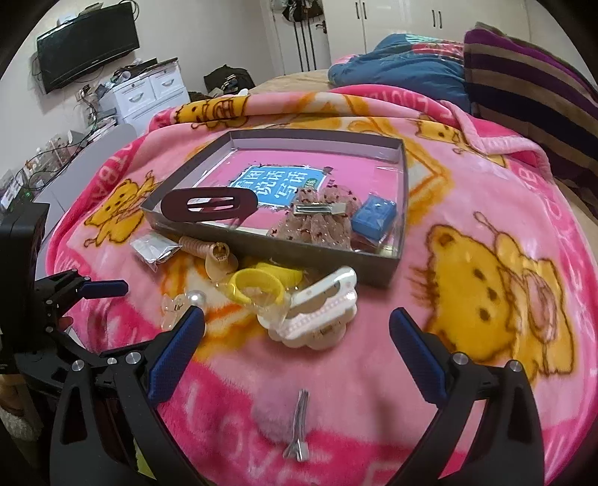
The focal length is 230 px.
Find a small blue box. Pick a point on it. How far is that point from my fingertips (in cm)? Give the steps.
Where the fingertips would meet: at (299, 309), depth ≈ 12.9 cm
Small blue box: at (372, 220), depth ≈ 19.4 cm
Forward = object depth − fingertip depth = 19.4 − 12.9 = 6.5 cm
Right of the fingertips ≈ 6.5 cm
Down from the fingertips ≈ -6.0 cm
Total distance = √(forward² + right² + down²) = √(6.5² + 6.5² + (-6.0)²) = 11.0 cm
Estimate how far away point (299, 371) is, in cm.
14.5
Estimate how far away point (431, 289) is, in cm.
17.0
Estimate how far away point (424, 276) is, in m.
0.18
